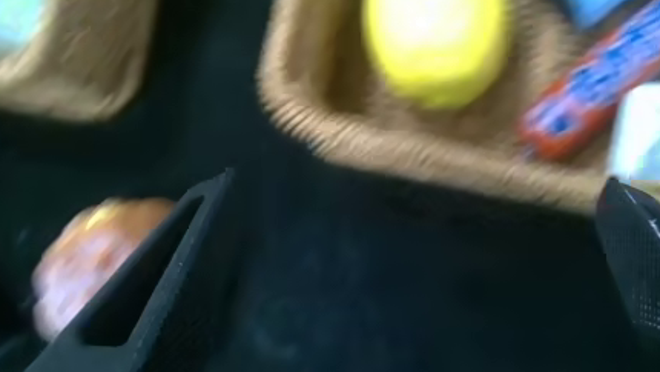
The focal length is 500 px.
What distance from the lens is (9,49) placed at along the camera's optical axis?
270 mm

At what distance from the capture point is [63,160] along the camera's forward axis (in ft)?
0.944

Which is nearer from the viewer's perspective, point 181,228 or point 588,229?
point 181,228

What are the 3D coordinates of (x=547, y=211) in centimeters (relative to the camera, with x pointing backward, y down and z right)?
(-23.7, 1.2, 10.8)

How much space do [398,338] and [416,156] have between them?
4.20 inches

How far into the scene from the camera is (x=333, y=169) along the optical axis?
0.851 feet

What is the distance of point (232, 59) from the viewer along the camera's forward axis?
275mm

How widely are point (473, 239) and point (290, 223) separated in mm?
94

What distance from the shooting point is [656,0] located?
202 mm

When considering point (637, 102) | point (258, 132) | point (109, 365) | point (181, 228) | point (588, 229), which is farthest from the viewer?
point (258, 132)

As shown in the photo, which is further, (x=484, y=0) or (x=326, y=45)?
(x=326, y=45)

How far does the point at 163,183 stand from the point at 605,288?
0.233 m

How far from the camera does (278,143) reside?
0.873 ft

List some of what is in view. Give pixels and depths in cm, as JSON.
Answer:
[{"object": "lemon", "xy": [435, 14], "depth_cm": 19.4}]

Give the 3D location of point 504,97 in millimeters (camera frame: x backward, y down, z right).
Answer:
(-242, -44, 86)

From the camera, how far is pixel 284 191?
0.263m

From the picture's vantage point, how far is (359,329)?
9.81 inches

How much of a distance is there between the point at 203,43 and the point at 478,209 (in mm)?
169
